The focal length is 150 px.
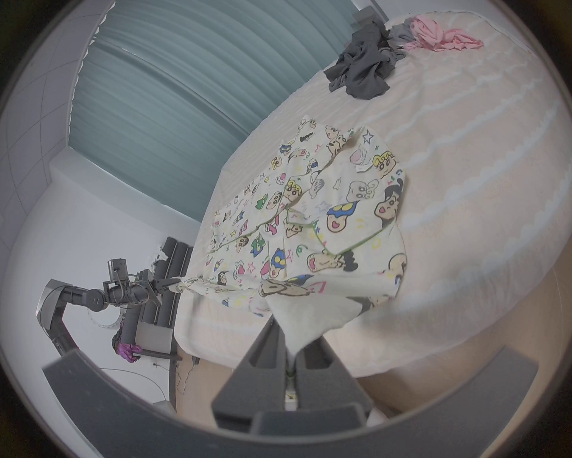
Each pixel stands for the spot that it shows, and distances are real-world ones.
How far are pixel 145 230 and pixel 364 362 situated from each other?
8.563ft

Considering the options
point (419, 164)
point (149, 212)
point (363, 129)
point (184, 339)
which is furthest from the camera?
point (149, 212)

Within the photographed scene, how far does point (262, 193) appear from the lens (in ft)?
1.37

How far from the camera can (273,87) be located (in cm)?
110.1

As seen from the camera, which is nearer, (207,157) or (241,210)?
(241,210)

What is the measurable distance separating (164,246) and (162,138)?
55.16 inches

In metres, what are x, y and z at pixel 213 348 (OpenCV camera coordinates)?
(-0.171, 0.282, 0.288)

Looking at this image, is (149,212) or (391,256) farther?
(149,212)

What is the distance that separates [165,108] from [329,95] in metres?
1.68

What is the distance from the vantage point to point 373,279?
0.434 ft

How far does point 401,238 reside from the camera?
13.9 cm

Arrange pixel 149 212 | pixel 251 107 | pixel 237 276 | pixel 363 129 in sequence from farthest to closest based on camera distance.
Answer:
1. pixel 149 212
2. pixel 251 107
3. pixel 237 276
4. pixel 363 129

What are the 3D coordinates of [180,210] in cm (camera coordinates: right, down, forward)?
(-171.6, -29.5, 218.5)

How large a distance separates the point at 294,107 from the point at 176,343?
9.243 feet

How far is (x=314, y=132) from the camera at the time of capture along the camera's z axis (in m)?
0.36

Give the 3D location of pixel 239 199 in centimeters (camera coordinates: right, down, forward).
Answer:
(-17.3, -11.0, 54.9)

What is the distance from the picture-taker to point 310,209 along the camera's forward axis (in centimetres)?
24.5

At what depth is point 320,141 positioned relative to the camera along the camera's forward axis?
299 mm

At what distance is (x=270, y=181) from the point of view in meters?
0.41

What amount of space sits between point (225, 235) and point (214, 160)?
62.91 inches

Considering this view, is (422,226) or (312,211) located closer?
(422,226)

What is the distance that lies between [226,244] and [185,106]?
1.65 metres

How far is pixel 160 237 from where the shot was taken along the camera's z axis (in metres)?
1.86
